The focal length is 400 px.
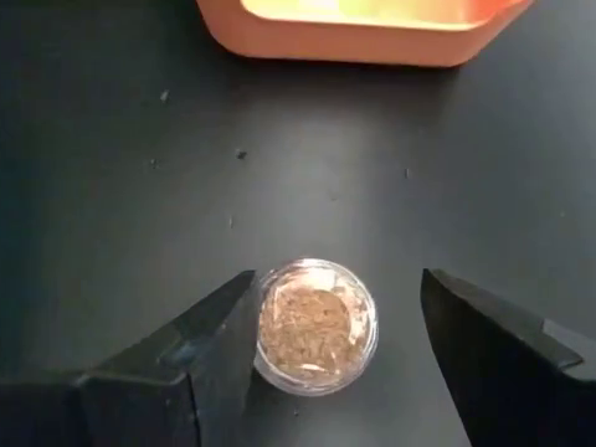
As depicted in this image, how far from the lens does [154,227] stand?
171 mm

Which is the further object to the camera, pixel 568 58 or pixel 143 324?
pixel 568 58

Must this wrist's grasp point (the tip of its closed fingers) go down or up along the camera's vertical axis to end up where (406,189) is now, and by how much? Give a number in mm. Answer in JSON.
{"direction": "up", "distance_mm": 34}

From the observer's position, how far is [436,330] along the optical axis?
3.78 inches

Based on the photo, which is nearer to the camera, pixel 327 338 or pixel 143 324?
pixel 327 338

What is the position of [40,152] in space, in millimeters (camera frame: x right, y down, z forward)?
(-113, -31, 176)

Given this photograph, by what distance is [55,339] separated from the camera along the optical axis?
0.513 ft

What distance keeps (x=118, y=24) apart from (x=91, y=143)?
0.211 feet

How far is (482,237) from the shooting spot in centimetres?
18.1

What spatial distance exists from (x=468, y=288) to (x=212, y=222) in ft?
0.37

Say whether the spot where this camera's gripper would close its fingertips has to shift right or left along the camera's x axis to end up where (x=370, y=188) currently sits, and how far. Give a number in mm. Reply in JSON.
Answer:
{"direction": "right", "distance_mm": 22}

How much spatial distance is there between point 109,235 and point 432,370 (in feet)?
0.47

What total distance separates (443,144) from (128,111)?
148mm

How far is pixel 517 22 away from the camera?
21.4 centimetres

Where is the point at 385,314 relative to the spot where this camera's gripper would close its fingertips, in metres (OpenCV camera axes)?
(0.026, 0.020, 0.060)

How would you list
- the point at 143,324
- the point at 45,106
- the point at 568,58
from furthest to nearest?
the point at 568,58 > the point at 45,106 > the point at 143,324

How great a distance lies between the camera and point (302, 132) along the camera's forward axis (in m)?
0.19

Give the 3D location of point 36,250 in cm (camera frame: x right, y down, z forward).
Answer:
(-10.7, 1.1, 16.5)

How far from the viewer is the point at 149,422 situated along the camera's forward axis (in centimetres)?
4.7

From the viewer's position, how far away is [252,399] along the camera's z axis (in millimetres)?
156

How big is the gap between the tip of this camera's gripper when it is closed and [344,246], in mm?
67

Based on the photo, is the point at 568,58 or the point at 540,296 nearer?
the point at 540,296

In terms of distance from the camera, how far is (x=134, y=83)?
0.617 feet

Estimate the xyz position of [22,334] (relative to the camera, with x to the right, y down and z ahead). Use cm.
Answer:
(-10.7, 4.3, 15.6)

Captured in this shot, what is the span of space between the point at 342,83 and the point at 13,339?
178 millimetres

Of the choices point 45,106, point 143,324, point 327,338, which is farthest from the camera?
point 45,106

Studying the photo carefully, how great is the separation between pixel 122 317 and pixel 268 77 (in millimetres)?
126
